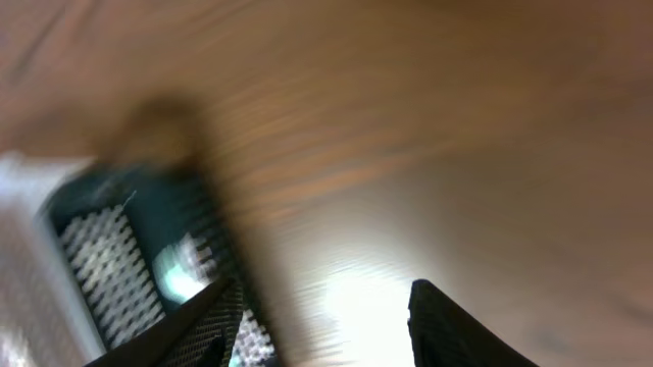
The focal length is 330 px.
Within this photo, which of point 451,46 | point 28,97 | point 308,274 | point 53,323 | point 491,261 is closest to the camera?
point 451,46

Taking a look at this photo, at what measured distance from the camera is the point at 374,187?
314 mm

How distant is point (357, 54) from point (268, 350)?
31.1 centimetres

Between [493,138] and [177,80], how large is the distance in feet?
1.01

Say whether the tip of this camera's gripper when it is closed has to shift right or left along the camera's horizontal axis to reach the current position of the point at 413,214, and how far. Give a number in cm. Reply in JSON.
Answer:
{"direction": "right", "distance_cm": 8.5}

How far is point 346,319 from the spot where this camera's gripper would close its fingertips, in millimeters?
268

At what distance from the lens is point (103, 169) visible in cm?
36.0

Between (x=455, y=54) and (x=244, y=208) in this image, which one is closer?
(x=455, y=54)

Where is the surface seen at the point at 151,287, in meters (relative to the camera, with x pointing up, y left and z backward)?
(-0.109, 0.177, -0.339)

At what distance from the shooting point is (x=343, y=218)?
12.75 inches

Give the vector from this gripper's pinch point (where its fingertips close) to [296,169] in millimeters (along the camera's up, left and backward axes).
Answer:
(47, 26, -230)

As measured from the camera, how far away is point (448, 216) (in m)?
0.31

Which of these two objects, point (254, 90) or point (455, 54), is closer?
point (455, 54)

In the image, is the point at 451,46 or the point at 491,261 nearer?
the point at 451,46

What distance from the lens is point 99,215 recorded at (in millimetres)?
318

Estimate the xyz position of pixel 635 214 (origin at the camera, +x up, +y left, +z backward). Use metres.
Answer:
(-0.028, -0.265, -0.278)

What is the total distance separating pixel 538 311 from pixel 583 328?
4.1 centimetres

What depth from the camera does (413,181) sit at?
307 millimetres

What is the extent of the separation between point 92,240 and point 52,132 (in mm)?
152

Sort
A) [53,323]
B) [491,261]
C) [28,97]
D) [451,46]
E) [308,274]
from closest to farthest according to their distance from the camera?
1. [451,46]
2. [491,261]
3. [308,274]
4. [28,97]
5. [53,323]

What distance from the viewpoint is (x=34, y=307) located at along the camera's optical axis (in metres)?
0.41

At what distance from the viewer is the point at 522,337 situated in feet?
1.02

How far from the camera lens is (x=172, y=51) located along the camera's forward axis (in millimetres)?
328

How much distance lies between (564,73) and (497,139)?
7.3 cm

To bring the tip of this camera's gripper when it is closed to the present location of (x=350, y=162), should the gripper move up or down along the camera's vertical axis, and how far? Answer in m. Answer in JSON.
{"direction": "up", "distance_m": 0.053}

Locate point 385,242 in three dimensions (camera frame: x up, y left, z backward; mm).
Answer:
(-58, -60, -320)

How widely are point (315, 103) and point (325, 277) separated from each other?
0.568 feet
